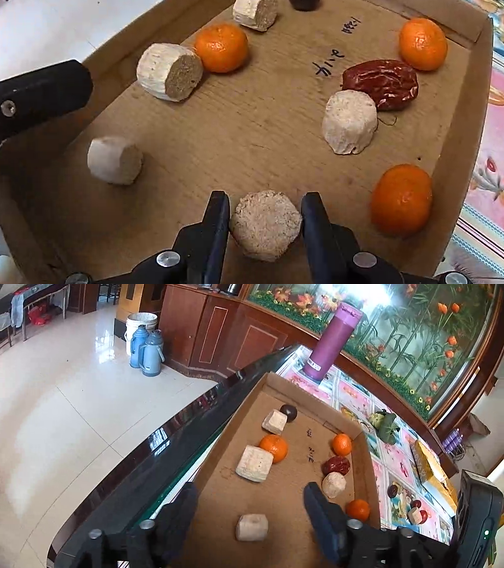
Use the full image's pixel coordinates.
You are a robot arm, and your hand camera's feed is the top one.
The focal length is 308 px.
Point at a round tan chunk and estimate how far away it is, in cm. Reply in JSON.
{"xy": [266, 230], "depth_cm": 10.7}
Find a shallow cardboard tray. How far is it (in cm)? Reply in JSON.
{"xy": [475, 124], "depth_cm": 12.7}
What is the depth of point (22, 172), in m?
0.149
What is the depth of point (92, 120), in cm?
18.4
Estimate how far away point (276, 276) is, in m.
0.123
